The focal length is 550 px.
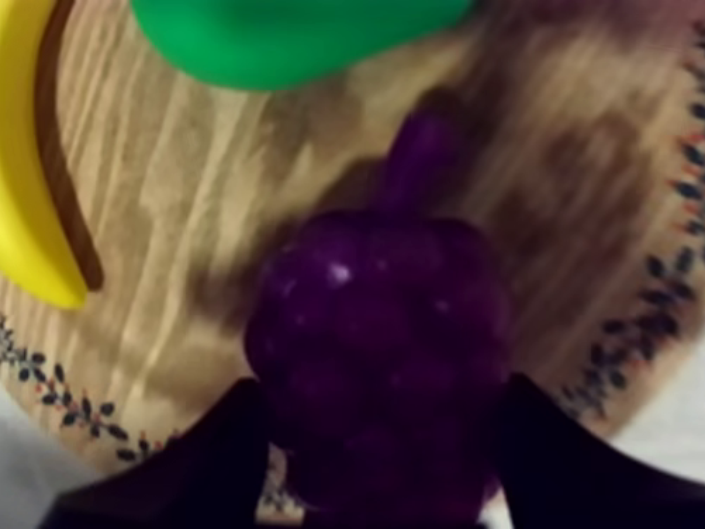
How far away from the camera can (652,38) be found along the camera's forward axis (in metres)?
0.129

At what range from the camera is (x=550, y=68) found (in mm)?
138

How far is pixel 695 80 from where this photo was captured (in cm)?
12.9

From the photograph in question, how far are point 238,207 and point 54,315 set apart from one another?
0.082 meters

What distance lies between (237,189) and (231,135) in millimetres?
16

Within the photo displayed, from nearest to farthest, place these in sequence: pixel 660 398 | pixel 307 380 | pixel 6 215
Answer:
pixel 307 380
pixel 6 215
pixel 660 398

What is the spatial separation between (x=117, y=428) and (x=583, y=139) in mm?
184

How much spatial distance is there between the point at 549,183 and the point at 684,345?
6.9 centimetres

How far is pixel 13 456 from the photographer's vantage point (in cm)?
20.9

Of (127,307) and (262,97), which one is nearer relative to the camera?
(262,97)

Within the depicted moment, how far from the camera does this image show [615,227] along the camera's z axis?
0.479 ft

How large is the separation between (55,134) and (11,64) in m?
0.033

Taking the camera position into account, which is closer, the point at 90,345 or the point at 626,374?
the point at 626,374

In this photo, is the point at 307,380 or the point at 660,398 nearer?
the point at 307,380

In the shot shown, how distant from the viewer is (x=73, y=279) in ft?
0.523

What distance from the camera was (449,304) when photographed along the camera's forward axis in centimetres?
11.7

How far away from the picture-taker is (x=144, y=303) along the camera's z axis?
0.173m

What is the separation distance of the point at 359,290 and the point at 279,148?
0.194 feet

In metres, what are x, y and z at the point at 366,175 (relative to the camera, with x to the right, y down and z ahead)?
(0.004, -0.025, 0.154)

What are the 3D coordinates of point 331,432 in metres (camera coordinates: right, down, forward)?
(-0.005, 0.037, 0.118)

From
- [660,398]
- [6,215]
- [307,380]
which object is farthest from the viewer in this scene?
[660,398]

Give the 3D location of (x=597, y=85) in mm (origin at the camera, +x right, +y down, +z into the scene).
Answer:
(68, -51, 137)

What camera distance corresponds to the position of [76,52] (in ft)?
0.500
